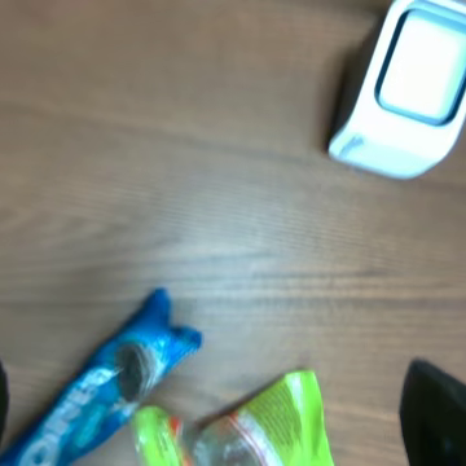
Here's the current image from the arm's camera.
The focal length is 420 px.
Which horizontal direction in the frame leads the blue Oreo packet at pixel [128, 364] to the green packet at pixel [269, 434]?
Right.
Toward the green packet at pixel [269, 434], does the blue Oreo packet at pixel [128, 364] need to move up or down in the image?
Down.
